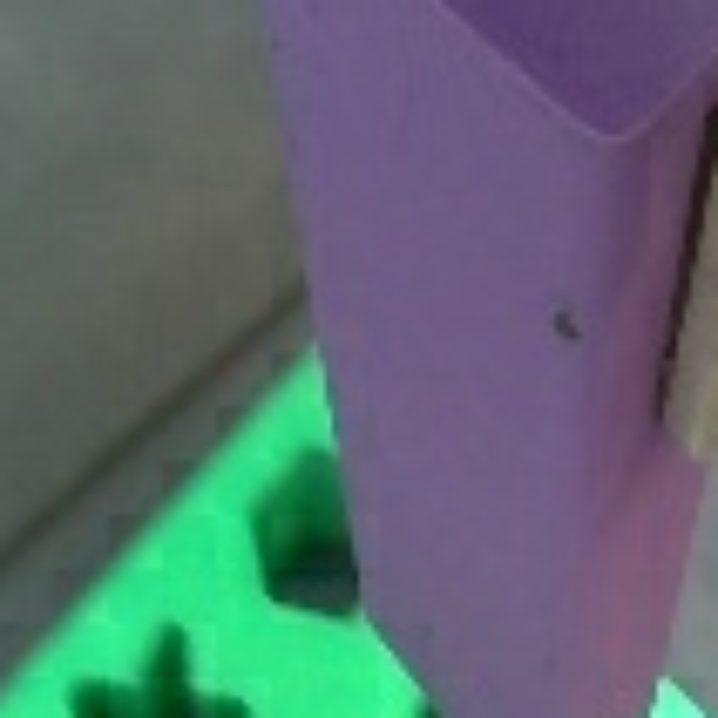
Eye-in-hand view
How far is point 64,606 from where the picture was taken? It's roughly 406 millimetres from the lens.
What's the 3D distance point 518,57 to point 613,579? Around 82 millimetres, point to point.
Tell me how far into the scene point 613,579 sits, measured from the camera. Roughly 167 millimetres.
Point 64,606 to point 538,104, how far? The distance is about 338 millimetres.
